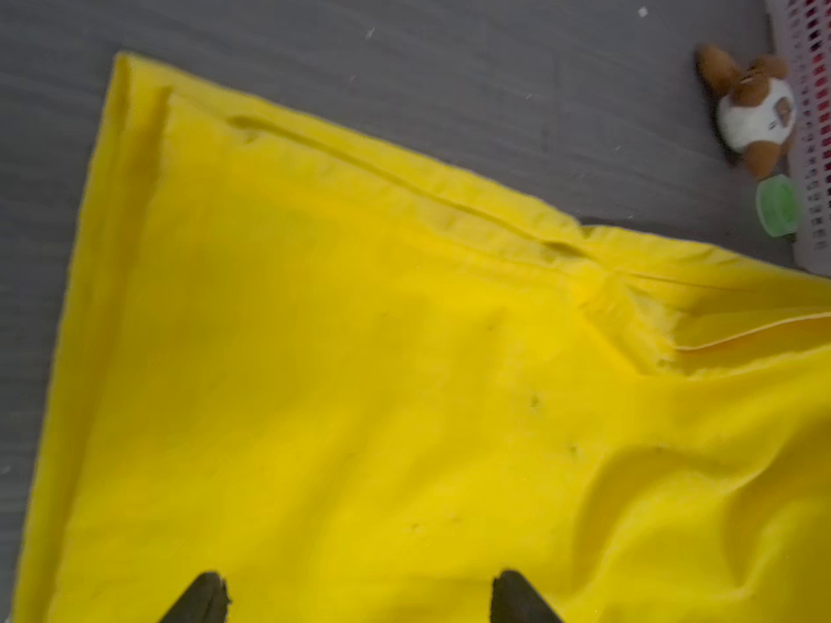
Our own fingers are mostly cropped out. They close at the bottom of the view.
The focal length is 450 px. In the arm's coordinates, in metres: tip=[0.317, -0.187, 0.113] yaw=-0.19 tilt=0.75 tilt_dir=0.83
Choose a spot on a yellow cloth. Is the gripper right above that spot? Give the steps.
Yellow cloth: pixel (355, 379)
Going straight down, the gripper lands at: (245, 522)
Offset right in the picture: about 0.046 m
Offset up in the picture: about 0.054 m
Picture right, in the arm's axes = (cos(yaw), sin(yaw)) = (cos(-0.19), sin(-0.19)) = (0.982, -0.189)
Picture up, in the arm's axes = (-sin(yaw), cos(yaw)) = (0.189, 0.982)
Move = offset right * picture right + offset up * picture up = 0.046 * (0.982, -0.189) + 0.054 * (0.189, 0.982) = (0.055, 0.044) m
New position = tip + move = (0.317, -0.187) + (0.055, 0.044) = (0.372, -0.143) m
Length of the move = sqrt(0.055^2 + 0.044^2) = 0.070 m
Lined up (within 0.02 m)? 0.070 >= 0.02, so no
